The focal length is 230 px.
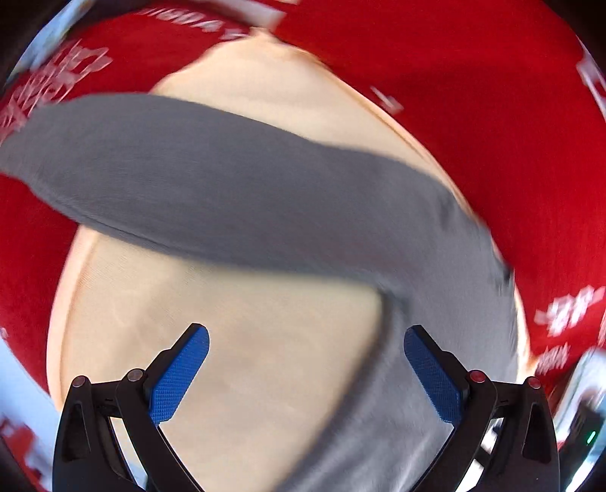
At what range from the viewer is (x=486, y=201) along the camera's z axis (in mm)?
275

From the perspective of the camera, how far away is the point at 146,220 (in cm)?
13.3

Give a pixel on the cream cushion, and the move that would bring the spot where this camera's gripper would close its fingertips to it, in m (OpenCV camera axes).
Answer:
(246, 359), offset (-0.038, 0.034, 0.016)

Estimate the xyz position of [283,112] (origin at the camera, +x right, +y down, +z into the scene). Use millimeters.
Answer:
(-18, -133, 184)

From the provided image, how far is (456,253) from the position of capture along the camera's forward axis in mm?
232

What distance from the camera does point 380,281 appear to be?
19.1 centimetres

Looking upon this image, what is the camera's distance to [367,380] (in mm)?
163

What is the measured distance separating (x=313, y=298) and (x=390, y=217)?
4.18 inches

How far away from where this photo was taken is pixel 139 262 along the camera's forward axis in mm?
127

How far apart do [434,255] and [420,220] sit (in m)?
0.04

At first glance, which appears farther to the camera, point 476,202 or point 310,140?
point 476,202

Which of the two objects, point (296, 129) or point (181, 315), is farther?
point (296, 129)

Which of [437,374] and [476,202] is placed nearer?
[437,374]

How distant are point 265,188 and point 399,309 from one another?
0.494 ft

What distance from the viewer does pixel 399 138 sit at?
0.816ft

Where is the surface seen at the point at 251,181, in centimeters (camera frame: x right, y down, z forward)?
(-3.8, -5.6, 16.3)

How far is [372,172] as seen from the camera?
21.1 centimetres
